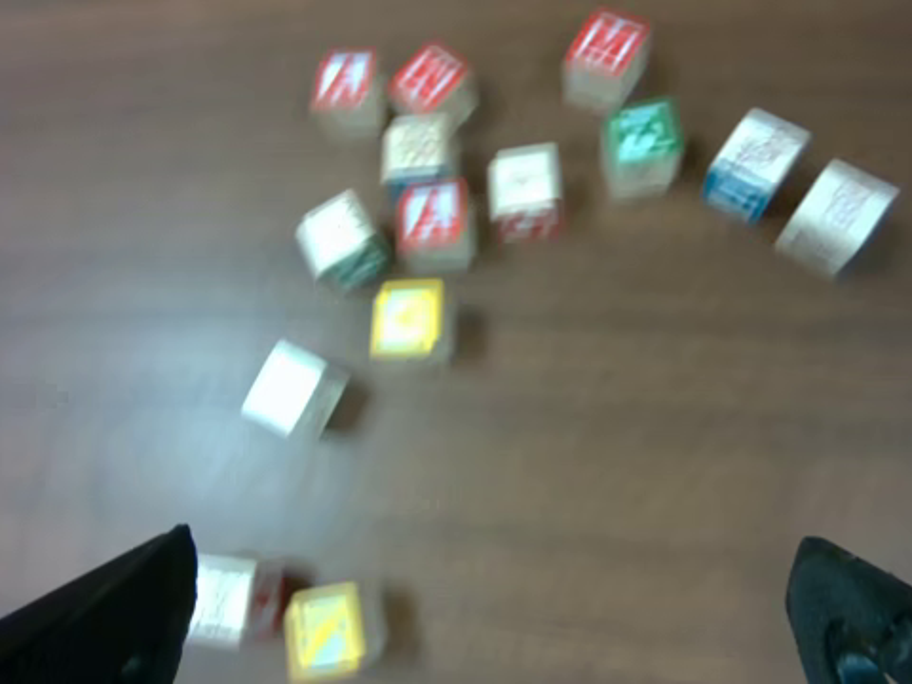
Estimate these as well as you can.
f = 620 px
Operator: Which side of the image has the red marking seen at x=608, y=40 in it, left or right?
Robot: right
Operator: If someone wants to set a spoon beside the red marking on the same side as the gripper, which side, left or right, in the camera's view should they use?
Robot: left
